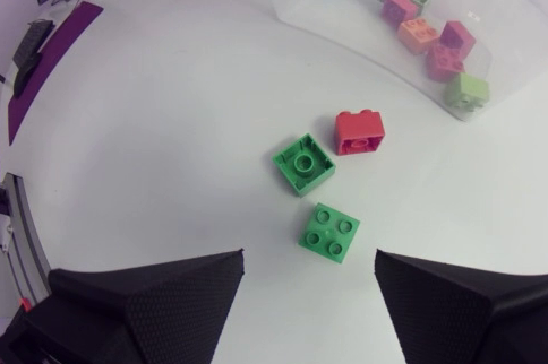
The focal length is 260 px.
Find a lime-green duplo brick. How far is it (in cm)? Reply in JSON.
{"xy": [331, 227], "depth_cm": 16.9}
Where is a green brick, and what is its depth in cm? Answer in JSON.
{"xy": [304, 163], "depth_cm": 18.6}
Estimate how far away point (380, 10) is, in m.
0.151
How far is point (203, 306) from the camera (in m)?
0.073
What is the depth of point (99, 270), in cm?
18.2
